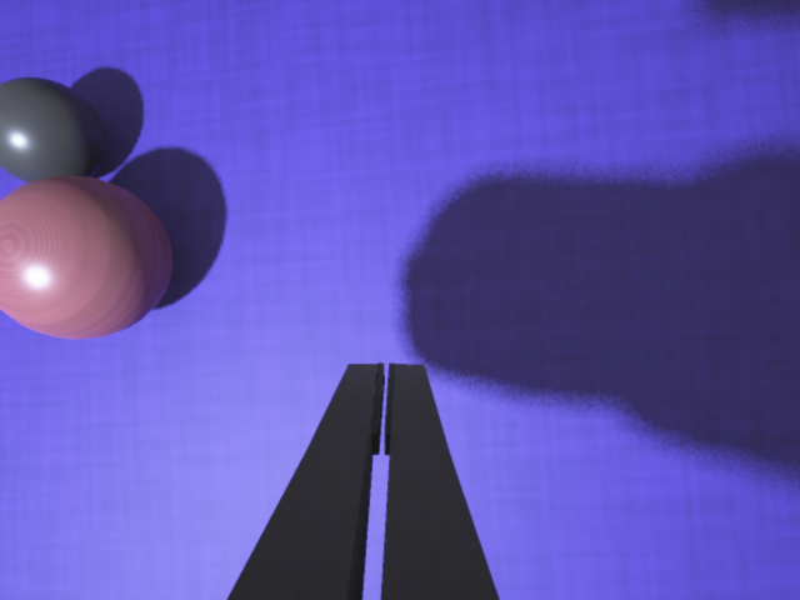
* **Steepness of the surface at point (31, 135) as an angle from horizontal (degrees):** 37 deg
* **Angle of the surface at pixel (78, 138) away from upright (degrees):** 16 deg
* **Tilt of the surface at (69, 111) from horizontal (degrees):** 64 deg
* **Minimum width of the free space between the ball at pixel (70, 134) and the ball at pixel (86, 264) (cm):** 0.8 centimetres
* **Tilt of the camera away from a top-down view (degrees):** 8 deg
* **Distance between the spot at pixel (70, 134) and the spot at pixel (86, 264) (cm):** 6.0 centimetres
